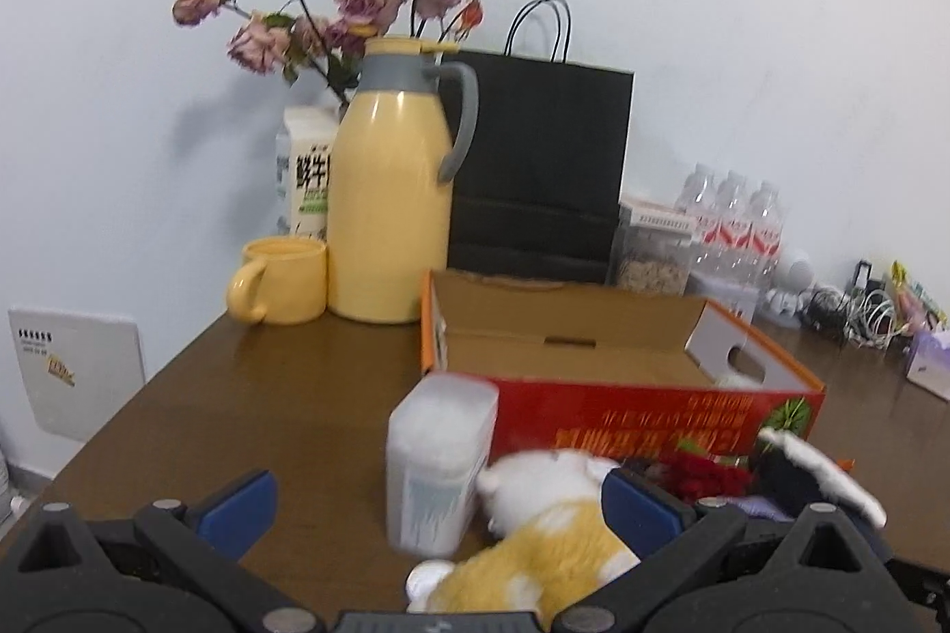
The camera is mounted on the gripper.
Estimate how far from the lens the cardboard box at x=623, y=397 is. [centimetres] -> It's 31.5 cm away.
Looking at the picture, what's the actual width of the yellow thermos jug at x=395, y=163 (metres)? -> About 0.131 m, judging by the image.
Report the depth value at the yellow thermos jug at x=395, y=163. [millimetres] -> 492 mm or so.
